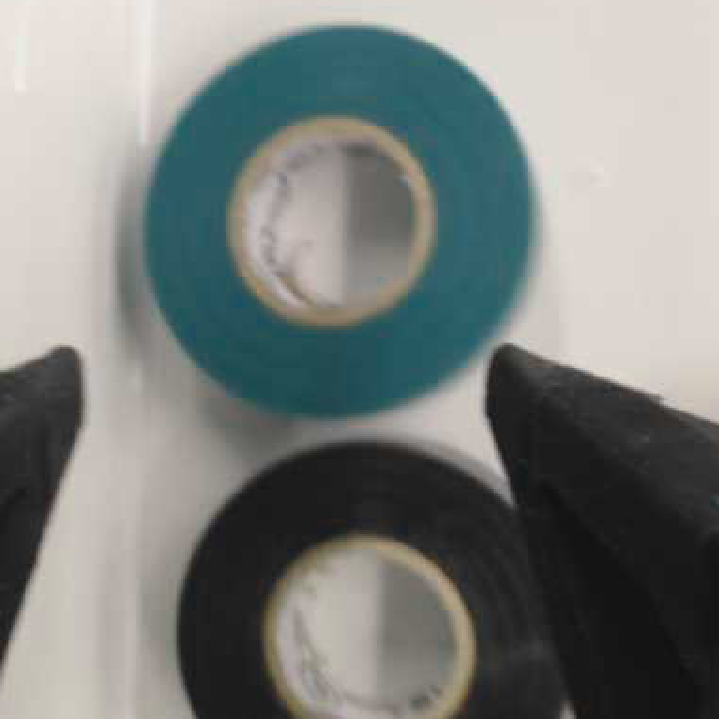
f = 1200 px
Input: What width must the gripper clear to close on the teal tape seen at (384, 78)?
[A] 123 millimeters
[B] 67 millimeters
[C] 36 millimeters
[D] 226 millimeters
Output: B
